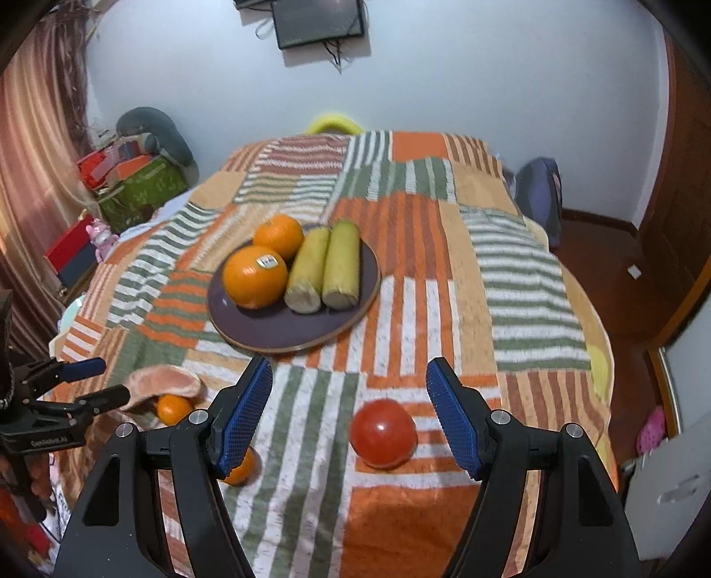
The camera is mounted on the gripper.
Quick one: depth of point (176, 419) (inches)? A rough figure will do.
7 in
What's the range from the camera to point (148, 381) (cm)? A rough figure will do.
21 cm
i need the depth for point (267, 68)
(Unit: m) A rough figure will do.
0.97 m
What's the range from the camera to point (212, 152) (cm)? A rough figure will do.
134 cm
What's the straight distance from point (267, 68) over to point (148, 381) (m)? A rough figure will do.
1.44 m
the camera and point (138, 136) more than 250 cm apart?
no
